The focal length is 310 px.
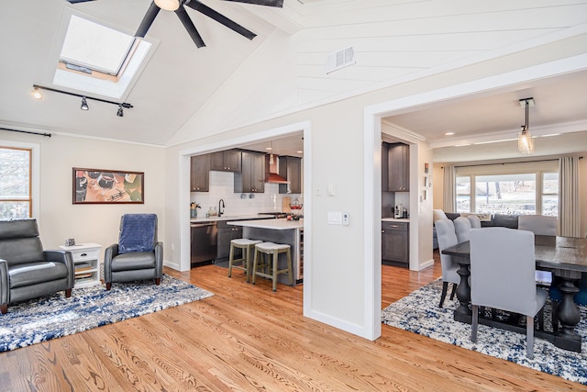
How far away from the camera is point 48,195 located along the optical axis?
192 inches

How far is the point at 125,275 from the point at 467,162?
928cm

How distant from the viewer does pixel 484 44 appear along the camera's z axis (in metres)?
2.26

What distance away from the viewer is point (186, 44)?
3.66 m

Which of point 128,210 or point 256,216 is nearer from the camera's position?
point 128,210

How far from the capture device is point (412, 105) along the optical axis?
8.58 ft

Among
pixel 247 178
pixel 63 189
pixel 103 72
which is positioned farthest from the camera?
pixel 247 178

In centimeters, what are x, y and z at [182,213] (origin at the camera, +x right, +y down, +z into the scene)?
(-203, 32, 559)

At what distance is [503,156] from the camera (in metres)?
7.82

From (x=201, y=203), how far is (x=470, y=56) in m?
5.51

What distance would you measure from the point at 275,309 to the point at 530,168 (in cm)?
843

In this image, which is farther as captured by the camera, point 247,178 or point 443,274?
point 247,178

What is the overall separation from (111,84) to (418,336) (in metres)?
5.00

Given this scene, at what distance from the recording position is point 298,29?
340 centimetres

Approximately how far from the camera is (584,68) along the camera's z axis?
1.90 meters

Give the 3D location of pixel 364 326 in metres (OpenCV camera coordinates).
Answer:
(0.67, 1.23, 2.91)

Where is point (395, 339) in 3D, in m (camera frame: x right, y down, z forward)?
(0.95, 1.34, 2.87)

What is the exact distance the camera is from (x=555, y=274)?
2.63 metres

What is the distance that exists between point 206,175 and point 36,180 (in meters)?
2.70

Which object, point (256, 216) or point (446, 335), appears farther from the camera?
point (256, 216)

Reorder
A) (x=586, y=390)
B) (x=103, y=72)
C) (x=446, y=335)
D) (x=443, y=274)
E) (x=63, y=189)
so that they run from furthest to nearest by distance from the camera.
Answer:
(x=63, y=189)
(x=103, y=72)
(x=443, y=274)
(x=446, y=335)
(x=586, y=390)

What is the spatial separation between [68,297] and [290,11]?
4419 millimetres

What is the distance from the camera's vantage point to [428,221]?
6082 millimetres
